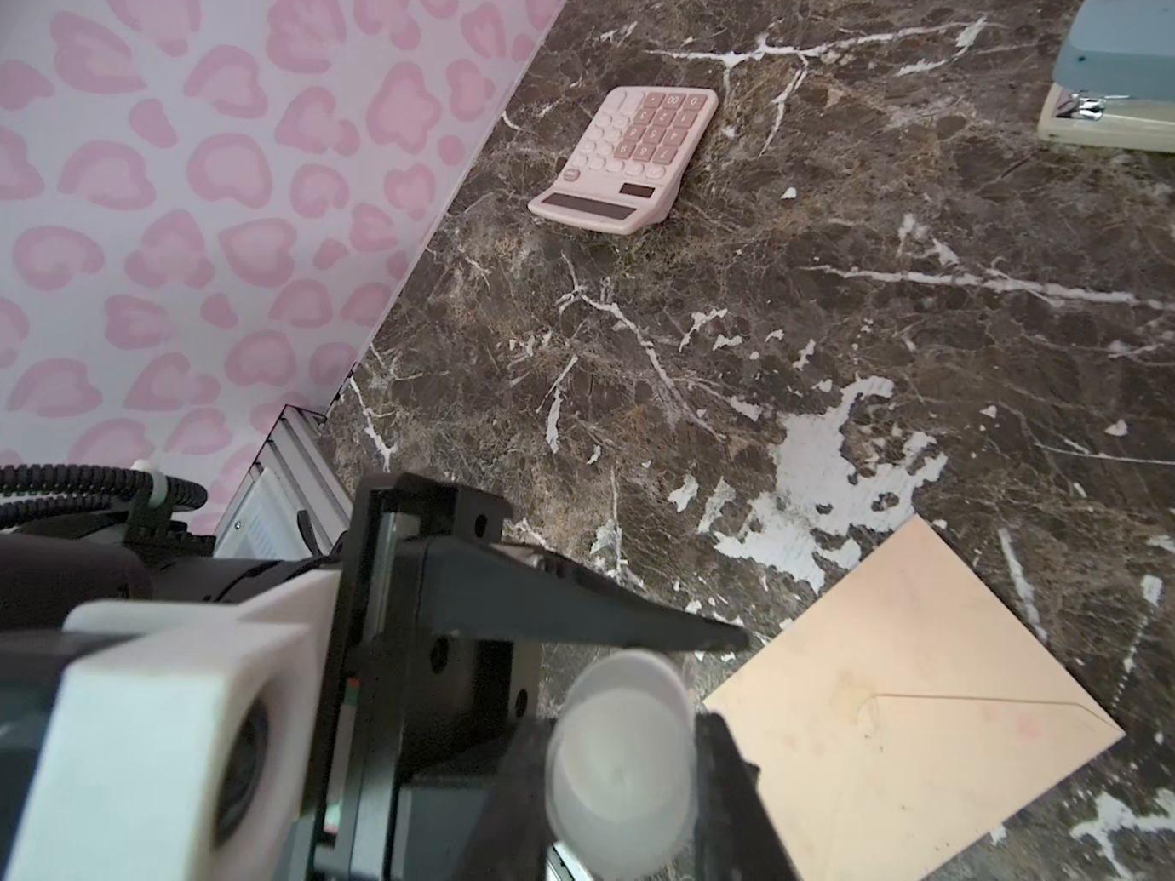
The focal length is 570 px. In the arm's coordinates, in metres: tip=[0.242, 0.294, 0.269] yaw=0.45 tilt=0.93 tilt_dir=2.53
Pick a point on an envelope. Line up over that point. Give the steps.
Envelope: at (907, 716)
Where the gripper would land: (609, 699)
Gap right in the picture ≈ 0.010 m
Gap up in the picture ≈ -0.047 m
Picture right, in the arm's axes = (cos(yaw), sin(yaw)) = (cos(0.45), sin(0.45)) = (0.900, 0.435)
Picture up, in the arm's axes = (-sin(yaw), cos(yaw)) = (-0.435, 0.900)
Move = gap right × picture right + gap up × picture up = 0.010 × (0.900, 0.435) + (-0.047) × (-0.435, 0.900) = (0.029, -0.038) m
Target = tip + move = (0.242, 0.294) + (0.029, -0.038) = (0.271, 0.256) m
Length of the move = √(0.029² + (-0.038)²) = 0.048 m
Lined up to begin with (within 0.02 m)? 0.048 ≥ 0.02, so no
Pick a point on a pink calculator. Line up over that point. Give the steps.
Pink calculator: at (612, 191)
Where the gripper would land: (609, 699)
Gap right in the picture ≈ -0.160 m
Gap up in the picture ≈ 0.294 m
Picture right, in the arm's axes = (cos(yaw), sin(yaw)) = (cos(0.45), sin(0.45)) = (0.900, 0.435)
Picture up, in the arm's axes = (-sin(yaw), cos(yaw)) = (-0.435, 0.900)
Move = gap right × picture right + gap up × picture up = -0.160 × (0.900, 0.435) + 0.294 × (-0.435, 0.900) = (-0.272, 0.195) m
Target = tip + move = (0.242, 0.294) + (-0.272, 0.195) = (-0.030, 0.489) m
Length of the move = √((-0.272)² + 0.195²) = 0.335 m
Lined up to begin with (within 0.02 m)? 0.335 ≥ 0.02, so no
